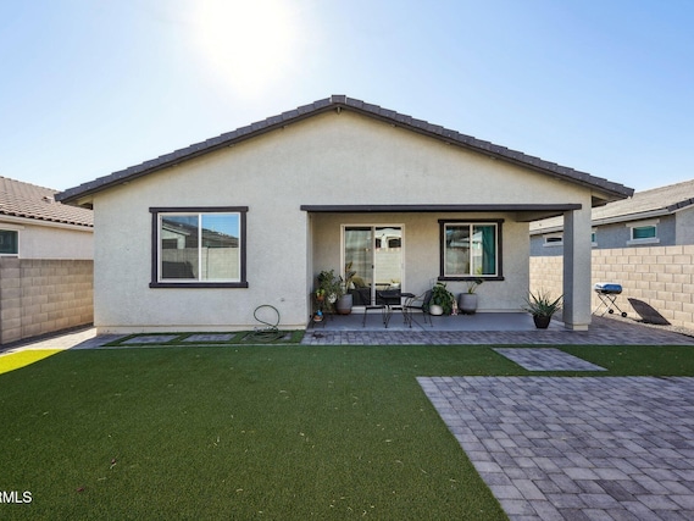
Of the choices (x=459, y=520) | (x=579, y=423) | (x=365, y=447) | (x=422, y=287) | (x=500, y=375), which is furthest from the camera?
(x=422, y=287)

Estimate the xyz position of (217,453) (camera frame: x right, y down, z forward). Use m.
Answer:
(-1.20, 1.78, 3.05)

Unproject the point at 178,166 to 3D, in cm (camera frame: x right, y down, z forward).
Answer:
(-409, -227, 798)

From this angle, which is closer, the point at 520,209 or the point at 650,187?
the point at 520,209

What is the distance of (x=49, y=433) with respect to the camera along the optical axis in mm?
3377

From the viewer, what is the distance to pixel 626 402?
442 centimetres

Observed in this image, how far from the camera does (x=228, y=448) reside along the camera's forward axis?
3130mm

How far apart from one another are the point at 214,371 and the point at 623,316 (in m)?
11.6

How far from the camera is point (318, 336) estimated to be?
25.3 ft

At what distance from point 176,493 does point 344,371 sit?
124 inches

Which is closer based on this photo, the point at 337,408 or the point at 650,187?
the point at 337,408

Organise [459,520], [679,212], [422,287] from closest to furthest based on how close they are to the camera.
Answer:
[459,520] < [422,287] < [679,212]

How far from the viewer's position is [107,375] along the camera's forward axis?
5.20m

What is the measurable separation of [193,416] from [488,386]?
3.93m

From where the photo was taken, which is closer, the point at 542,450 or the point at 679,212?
the point at 542,450

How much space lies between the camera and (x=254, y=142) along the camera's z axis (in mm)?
8035

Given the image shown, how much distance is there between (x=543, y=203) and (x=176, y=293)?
9.08 m

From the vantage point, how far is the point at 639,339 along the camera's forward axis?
766 centimetres

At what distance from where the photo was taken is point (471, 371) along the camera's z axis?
18.0 feet

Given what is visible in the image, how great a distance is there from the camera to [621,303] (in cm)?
1068

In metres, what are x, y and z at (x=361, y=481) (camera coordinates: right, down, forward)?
(0.11, 1.77, 2.70)

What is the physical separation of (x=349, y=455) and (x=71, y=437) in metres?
2.84

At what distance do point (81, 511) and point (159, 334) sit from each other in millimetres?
6153
